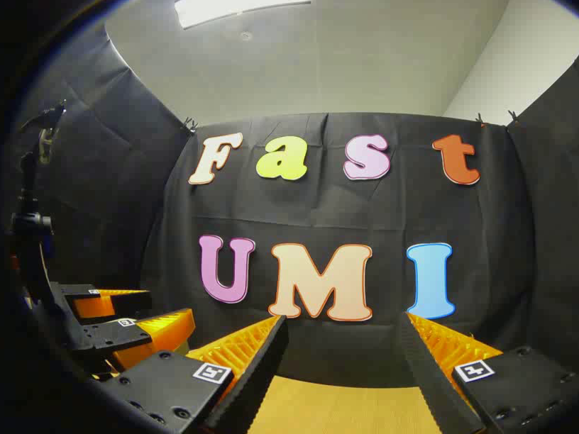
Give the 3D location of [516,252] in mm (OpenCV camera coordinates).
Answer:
(826, 162, 507)

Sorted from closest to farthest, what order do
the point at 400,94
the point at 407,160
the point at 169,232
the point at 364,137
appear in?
the point at 407,160 < the point at 364,137 < the point at 169,232 < the point at 400,94

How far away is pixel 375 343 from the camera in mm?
612

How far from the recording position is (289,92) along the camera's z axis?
2348 mm

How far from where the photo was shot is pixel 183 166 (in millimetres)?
1185

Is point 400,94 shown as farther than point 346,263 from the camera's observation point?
Yes

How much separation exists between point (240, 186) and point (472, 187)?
1008mm

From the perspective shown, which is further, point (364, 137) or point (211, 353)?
point (364, 137)

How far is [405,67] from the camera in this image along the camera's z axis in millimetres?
1638

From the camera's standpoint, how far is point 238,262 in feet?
2.856

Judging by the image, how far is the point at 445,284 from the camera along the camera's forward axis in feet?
1.933

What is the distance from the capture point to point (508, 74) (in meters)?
0.754

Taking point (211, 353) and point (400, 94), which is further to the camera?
point (400, 94)

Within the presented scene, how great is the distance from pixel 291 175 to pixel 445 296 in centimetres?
80.4

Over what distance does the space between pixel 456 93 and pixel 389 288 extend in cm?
269.9

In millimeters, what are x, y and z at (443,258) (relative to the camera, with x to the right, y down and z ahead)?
(515, 168, 623)

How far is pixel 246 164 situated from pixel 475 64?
100.20 inches

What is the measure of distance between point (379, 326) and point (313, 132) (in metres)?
0.984

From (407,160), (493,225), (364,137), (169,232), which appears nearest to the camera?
(493,225)

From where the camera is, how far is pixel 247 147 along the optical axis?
1.094 m

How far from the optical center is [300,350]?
694 millimetres

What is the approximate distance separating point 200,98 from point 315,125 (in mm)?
2416

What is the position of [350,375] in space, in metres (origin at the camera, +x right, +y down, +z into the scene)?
(0.168, 0.652, 0.603)
